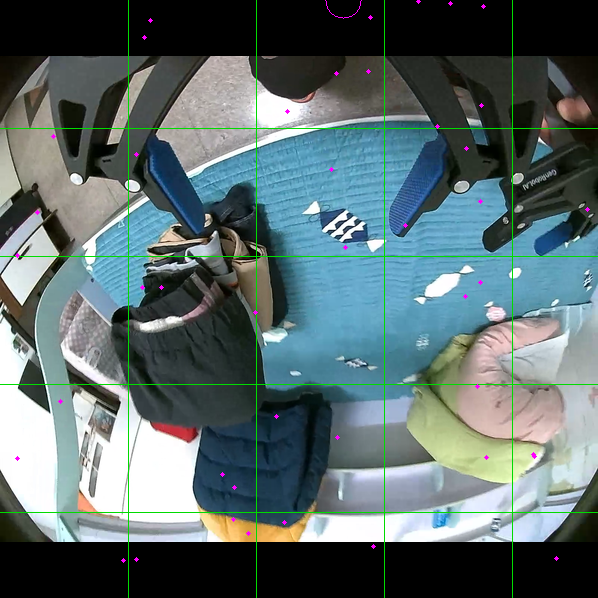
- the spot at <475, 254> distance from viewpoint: 16 in
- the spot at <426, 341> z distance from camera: 26 in
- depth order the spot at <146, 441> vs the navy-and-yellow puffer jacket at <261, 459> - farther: The spot at <146, 441>
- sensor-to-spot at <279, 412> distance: 35 in
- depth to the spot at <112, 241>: 18 in
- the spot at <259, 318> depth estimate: 19 in
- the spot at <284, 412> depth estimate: 35 in
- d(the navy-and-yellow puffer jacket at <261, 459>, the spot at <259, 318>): 26 in
